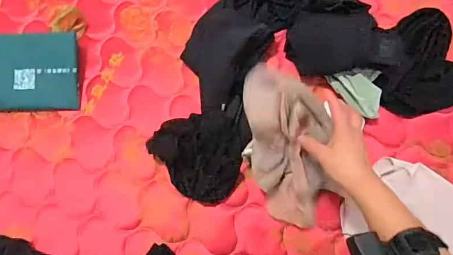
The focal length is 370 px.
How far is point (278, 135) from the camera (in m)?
0.572
